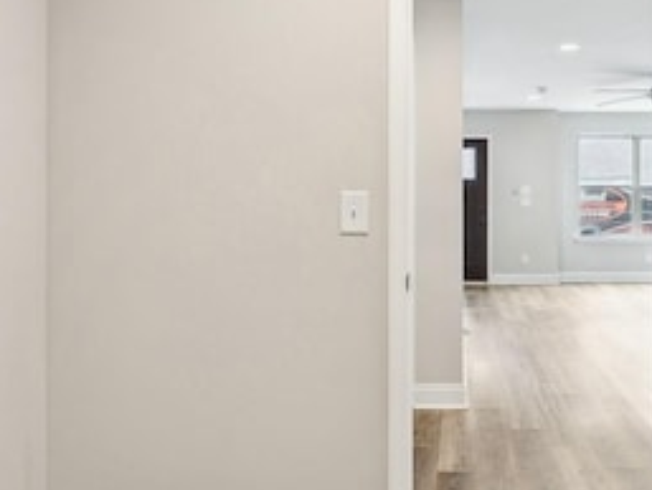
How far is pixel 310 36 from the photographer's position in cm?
258

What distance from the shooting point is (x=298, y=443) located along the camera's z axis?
8.71 ft

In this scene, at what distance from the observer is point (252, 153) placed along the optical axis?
2.62 meters

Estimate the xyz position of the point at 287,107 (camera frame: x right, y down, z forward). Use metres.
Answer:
(-0.11, -0.43, 2.60)

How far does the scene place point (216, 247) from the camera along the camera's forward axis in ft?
8.71

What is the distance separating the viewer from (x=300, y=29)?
8.46 ft

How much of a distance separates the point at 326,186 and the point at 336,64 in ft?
1.24

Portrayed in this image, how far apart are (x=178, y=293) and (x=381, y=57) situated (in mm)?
965

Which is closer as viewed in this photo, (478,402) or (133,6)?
(133,6)

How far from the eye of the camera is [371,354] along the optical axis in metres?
2.61

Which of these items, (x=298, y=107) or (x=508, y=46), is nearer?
(x=298, y=107)

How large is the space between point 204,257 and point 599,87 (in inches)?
303

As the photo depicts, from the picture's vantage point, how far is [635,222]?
41.1 feet

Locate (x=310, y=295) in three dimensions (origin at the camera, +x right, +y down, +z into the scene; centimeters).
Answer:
(-4, 15, 263)

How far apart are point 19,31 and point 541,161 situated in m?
10.3

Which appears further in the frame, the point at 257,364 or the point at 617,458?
the point at 617,458

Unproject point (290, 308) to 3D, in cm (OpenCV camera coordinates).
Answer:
(-10, 19, 264)

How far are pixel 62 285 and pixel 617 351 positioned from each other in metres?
5.19

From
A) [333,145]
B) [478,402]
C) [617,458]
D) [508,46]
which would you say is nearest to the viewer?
[333,145]

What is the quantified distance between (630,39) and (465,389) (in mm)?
3241

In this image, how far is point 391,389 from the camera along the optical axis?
2598mm

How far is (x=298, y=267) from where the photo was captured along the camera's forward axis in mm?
2628

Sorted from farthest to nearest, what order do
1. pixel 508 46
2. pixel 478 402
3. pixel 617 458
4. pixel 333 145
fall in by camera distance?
1. pixel 508 46
2. pixel 478 402
3. pixel 617 458
4. pixel 333 145
